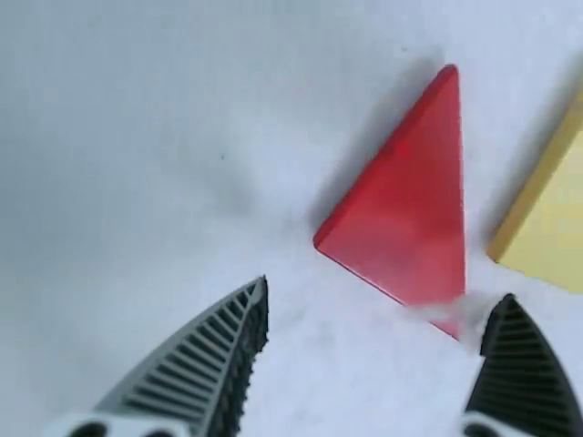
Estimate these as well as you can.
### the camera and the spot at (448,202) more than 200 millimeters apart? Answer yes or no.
No

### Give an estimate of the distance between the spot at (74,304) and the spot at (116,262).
In the real scene, the spot at (74,304) and the spot at (116,262) are separated by 25 millimeters, point to point.

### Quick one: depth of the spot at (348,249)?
The spot at (348,249) has a depth from the camera of 133 millimeters.

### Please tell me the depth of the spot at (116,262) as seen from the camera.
The spot at (116,262) lies at roughly 141 millimeters from the camera.

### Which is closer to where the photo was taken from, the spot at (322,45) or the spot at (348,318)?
Of the spot at (322,45) and the spot at (348,318), the camera is closer to the spot at (322,45).

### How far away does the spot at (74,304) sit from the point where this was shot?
From the viewpoint of this photo, the spot at (74,304) is 148 millimeters away.

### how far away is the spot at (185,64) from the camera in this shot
Measured from the camera, the spot at (185,64) is 114 millimeters away.

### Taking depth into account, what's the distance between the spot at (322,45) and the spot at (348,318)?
From the spot at (322,45) to the spot at (348,318) it is 92 millimeters.

